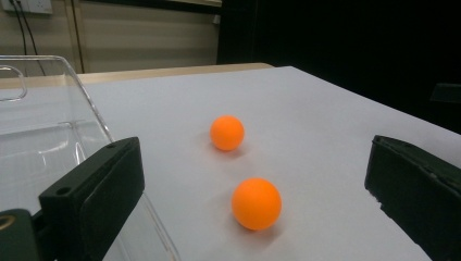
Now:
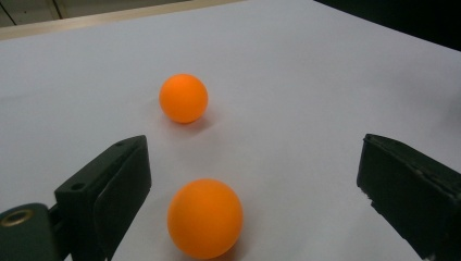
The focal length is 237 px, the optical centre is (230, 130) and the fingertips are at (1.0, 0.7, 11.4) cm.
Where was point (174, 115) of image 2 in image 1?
[220, 144]
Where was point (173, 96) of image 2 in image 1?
[221, 130]
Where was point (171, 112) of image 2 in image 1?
[218, 142]
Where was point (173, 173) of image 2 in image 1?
[221, 183]
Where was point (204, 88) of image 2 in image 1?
[242, 127]
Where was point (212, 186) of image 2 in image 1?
[262, 182]
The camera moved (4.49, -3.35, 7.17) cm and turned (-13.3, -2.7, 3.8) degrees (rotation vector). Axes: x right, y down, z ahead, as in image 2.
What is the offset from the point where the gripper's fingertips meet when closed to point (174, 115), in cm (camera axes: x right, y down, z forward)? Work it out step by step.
Same point in image 1: (220, 144)
Lens distortion: small
Corrected for the turn = (220, 144) rotated by (13.3, 2.7, -3.8) degrees = (230, 89)
Disparity in x = 230 - 174 = 56 px
Pixels from centre = 230 - 230 = 0 px
Depth = (focal length * move right - pixels from centre * move ahead) / disparity = (237 * 4.49 - 0 * 7.17) / 56 = (1064.13 - 0) / 56 = 1064.13 / 56 = 19.0 cm
Right of the camera = (x - centre x) * depth / focal length = (174 - 230) * 19.0 / 237 = -4.5 cm
Down from the camera = (y - centre y) * depth / focal length = (115 - 130) * 19.0 / 237 = -1.2 cm
From the fingertips = (right, down, depth) - fingertips = (-4.5, -1.2, 19.0) - (1.0, 0.7, 11.4) = (-5.5, -1.9, 7.6) cm
Between the fingers? no
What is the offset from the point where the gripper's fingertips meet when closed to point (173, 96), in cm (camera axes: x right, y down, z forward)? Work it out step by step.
Same point in image 1: (221, 130)
Lens distortion: small
Corrected for the turn = (221, 130) rotated by (13.3, 2.7, -3.8) degrees = (230, 74)
Disparity in x = 230 - 173 = 57 px
Pixels from centre = 230 - 230 = 0 px
Depth = (focal length * move right - pixels from centre * move ahead) / disparity = (237 * 4.49 - 0 * 7.17) / 57 = (1064.13 - 0) / 57 = 1064.13 / 57 = 18.7 cm
Right of the camera = (x - centre x) * depth / focal length = (173 - 230) * 18.7 / 237 = -4.5 cm
Down from the camera = (y - centre y) * depth / focal length = (96 - 130) * 18.7 / 237 = -2.7 cm
From the fingertips = (right, down, depth) - fingertips = (-4.5, -2.7, 18.7) - (1.0, 0.7, 11.4) = (-5.5, -3.4, 7.3) cm
Between the fingers? no
